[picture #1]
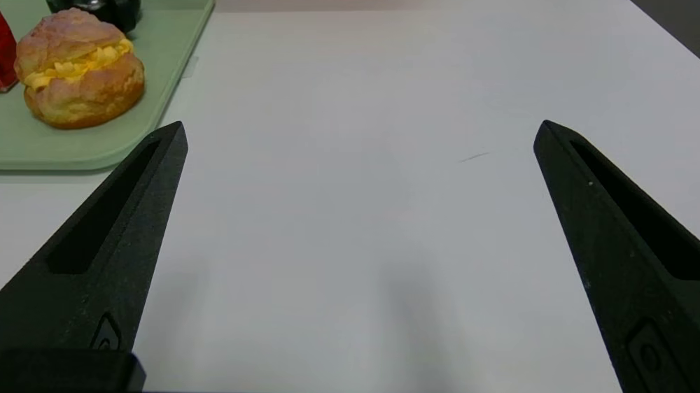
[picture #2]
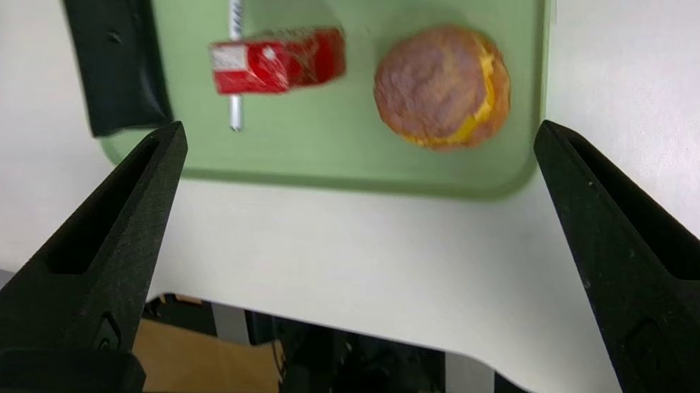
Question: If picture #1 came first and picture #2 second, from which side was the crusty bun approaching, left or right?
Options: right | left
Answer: left

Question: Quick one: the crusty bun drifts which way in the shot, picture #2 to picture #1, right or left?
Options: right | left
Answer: left

